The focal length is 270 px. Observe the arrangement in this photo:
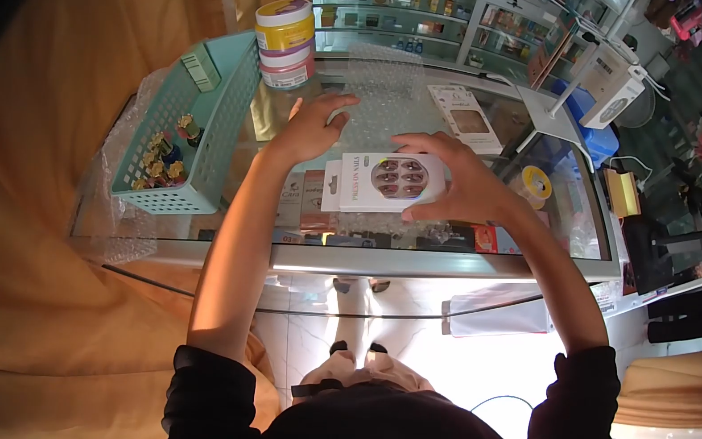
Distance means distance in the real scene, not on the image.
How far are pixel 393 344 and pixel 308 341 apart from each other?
0.404 metres

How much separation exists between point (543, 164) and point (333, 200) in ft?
1.757

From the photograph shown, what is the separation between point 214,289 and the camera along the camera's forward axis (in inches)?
8.88

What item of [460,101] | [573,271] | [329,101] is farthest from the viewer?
[460,101]

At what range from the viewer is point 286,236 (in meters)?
0.352

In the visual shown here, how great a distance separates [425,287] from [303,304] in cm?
60.0

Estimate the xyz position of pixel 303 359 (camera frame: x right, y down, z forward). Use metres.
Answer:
(-0.229, 0.644, 1.140)

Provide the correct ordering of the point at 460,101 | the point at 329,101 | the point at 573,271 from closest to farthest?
the point at 573,271, the point at 329,101, the point at 460,101

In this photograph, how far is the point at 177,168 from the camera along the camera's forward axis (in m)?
0.264

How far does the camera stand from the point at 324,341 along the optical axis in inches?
46.53

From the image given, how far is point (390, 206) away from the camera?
0.948ft

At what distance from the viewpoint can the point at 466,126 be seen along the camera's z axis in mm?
354

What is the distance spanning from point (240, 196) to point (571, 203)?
23.61 inches

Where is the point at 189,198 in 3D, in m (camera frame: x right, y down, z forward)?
(-0.174, -0.028, 0.259)

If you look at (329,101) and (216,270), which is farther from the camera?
(329,101)

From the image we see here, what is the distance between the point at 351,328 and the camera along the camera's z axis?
1.221 meters

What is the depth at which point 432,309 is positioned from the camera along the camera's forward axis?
1.249 m

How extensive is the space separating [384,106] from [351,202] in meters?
0.169

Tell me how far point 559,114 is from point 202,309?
566 millimetres

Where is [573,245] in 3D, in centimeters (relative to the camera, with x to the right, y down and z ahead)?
(44.9, 3.8, 41.8)

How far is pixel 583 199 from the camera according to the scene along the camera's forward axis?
428mm

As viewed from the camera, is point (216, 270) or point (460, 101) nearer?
point (216, 270)
